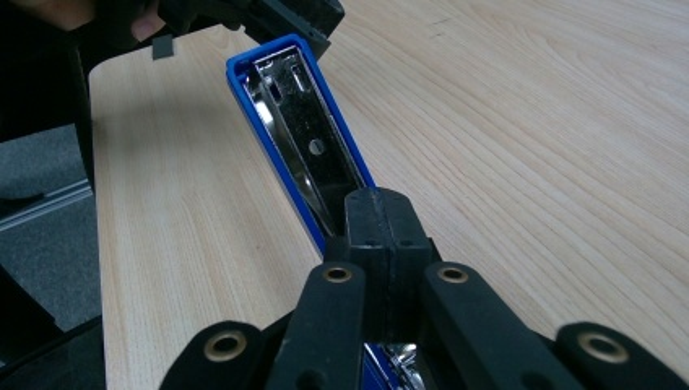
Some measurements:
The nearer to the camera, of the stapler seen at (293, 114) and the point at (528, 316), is the stapler seen at (293, 114).
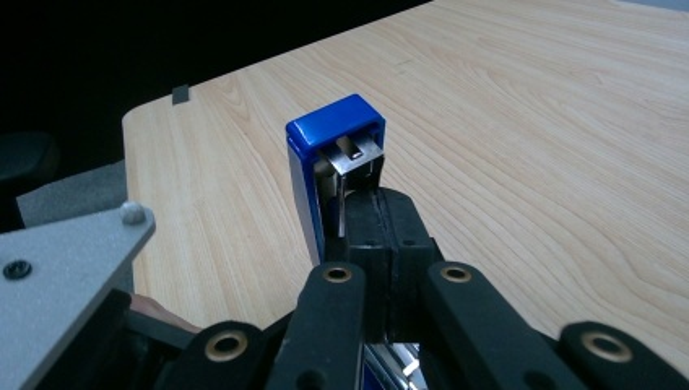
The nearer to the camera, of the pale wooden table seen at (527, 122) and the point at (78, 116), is the pale wooden table seen at (527, 122).
